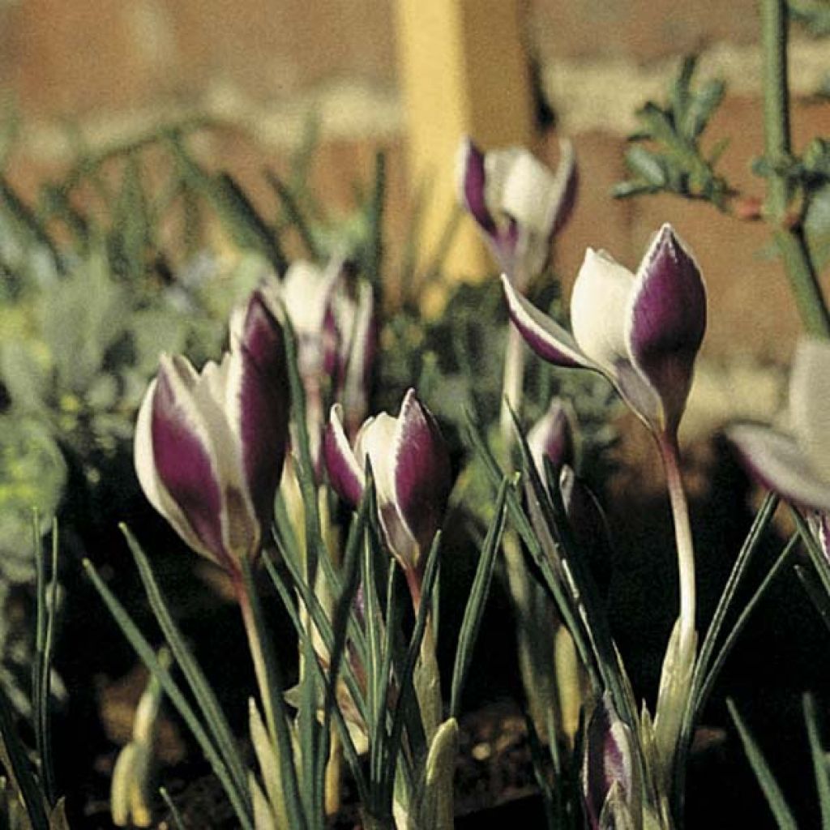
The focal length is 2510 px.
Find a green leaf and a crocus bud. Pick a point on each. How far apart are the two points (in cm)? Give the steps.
Green leaf: at (188, 666), depth: about 40.1 cm
Crocus bud: at (219, 440), depth: about 39.4 cm
Difference in the image plane: about 3.7 cm
Depth difference = 40.1 - 39.4 = 0.7 cm
Straight-line distance = sqrt(difference in the image plane^2 + depth difference^2) = sqrt(3.7^2 + 0.7^2) = 3.8 cm
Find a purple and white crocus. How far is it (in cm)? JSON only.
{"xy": [648, 382], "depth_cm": 39.4}
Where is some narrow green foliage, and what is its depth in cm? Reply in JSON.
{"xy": [44, 656], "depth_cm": 41.9}
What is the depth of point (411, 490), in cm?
40.6
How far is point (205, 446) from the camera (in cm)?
38.9
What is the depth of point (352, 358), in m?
0.492
